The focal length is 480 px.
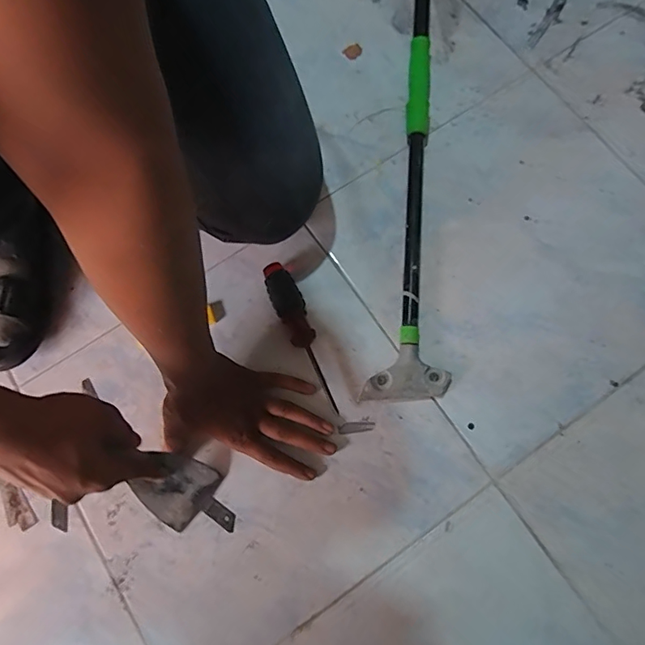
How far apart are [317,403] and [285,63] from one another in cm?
36.1

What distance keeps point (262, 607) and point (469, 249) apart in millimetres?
468

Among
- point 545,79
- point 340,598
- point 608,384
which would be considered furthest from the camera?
point 545,79

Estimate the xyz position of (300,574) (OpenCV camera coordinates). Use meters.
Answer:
(-0.023, 0.266, 0.505)

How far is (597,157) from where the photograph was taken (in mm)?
637

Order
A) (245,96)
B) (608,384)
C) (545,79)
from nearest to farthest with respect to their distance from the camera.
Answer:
(245,96) → (608,384) → (545,79)

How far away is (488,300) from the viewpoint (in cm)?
57.9

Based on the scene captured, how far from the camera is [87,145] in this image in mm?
235

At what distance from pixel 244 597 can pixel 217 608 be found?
29 mm

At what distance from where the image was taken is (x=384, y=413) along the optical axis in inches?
21.52

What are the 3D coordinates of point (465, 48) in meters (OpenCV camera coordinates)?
(0.203, -0.390, 0.682)

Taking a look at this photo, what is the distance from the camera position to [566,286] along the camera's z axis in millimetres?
584

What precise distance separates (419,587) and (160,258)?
1.383ft

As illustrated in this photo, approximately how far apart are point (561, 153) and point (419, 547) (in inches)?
20.76

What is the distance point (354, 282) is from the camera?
59.5 cm

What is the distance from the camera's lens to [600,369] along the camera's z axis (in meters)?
0.557

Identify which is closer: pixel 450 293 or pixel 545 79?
pixel 450 293

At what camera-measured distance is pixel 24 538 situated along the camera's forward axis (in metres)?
0.521

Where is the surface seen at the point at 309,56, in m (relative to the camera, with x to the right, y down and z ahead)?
(-0.018, -0.381, 0.686)

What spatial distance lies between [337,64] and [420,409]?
19.39 inches

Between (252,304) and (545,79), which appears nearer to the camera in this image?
(252,304)

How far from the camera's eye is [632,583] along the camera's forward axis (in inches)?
19.58
